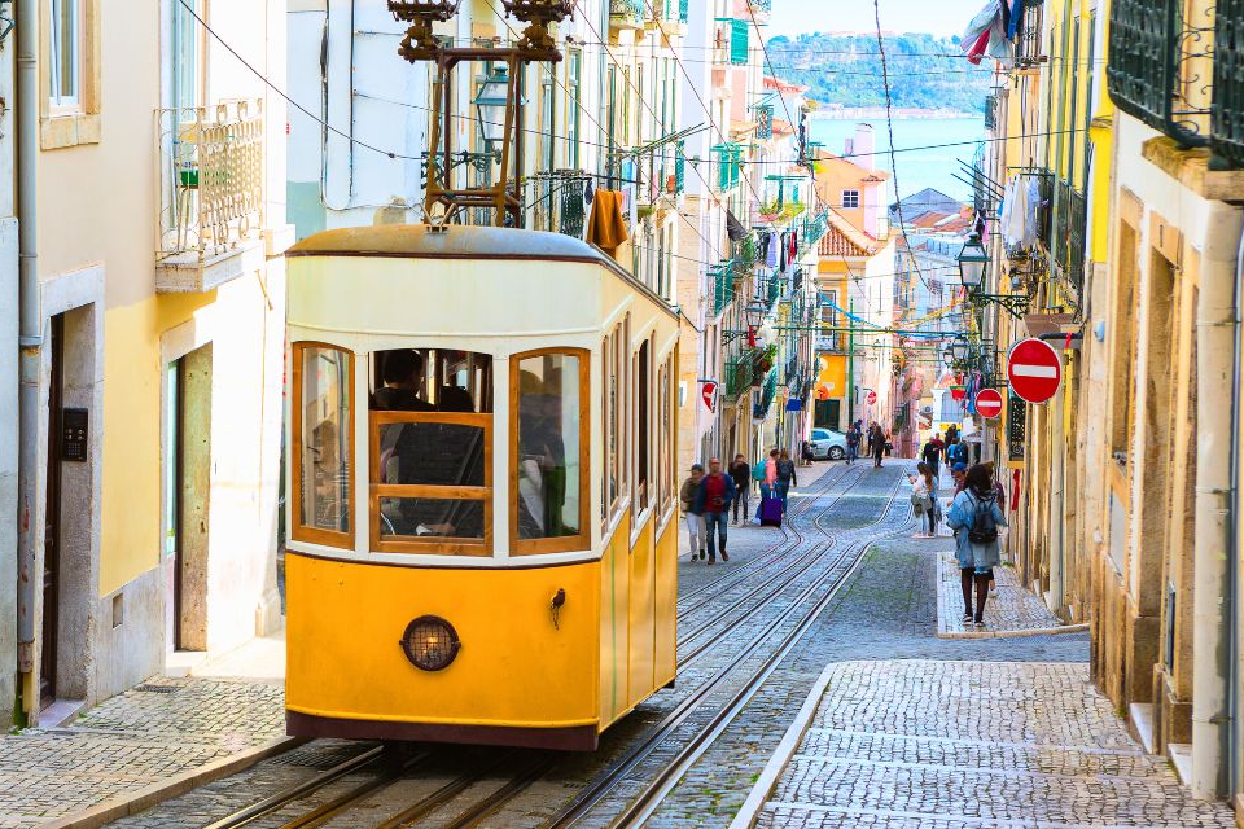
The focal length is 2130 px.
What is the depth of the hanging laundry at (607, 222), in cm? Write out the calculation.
Edges: (615, 190), (604, 252)
Physical size ≈ 35.3 cm
Size in pixels = sqrt((615 - 604)^2 + (252 - 190)^2) = 63 px
Depth = focal length * physical size / size in pixels = 2130 * 35.3 / 63 = 1193.5 cm
